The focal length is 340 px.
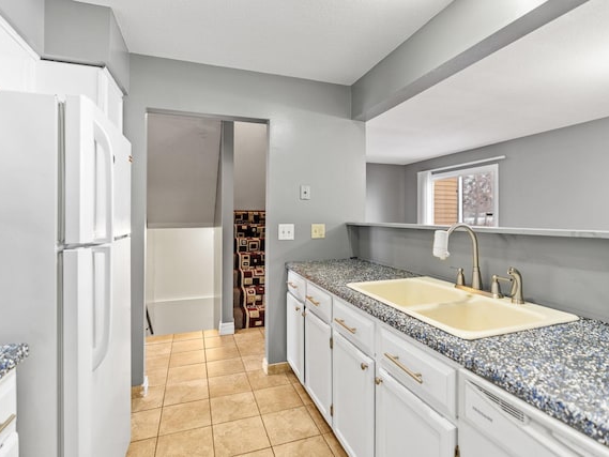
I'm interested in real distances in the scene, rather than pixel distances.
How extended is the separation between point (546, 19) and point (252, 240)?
3070 millimetres

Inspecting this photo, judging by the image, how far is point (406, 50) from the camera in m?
2.02

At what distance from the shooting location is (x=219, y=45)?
6.88ft

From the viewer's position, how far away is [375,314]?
4.21ft

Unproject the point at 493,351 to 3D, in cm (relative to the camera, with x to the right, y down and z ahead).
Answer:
(50, 32, 87)

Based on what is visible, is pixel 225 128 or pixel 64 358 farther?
pixel 225 128

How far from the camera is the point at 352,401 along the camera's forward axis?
1487mm

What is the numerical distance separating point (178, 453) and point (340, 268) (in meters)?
1.36

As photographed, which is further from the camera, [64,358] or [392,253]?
[392,253]

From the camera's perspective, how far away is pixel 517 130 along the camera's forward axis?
149 inches

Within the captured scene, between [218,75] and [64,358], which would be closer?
[64,358]

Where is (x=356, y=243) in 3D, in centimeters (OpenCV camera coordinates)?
(42, 12, 270)

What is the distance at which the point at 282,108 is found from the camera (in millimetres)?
2500

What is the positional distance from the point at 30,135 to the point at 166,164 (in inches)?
113

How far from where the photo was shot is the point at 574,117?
10.7ft

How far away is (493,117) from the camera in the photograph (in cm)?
335

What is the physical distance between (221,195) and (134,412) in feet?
6.61

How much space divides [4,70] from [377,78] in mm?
2021

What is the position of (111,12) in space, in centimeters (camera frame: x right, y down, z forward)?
(-101, -114, 179)

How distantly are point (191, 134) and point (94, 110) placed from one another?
2530 mm

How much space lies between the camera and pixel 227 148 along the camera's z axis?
3.28 metres

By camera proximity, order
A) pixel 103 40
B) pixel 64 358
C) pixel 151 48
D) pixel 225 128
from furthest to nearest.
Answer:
1. pixel 225 128
2. pixel 151 48
3. pixel 103 40
4. pixel 64 358

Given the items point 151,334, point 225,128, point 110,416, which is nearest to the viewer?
point 110,416
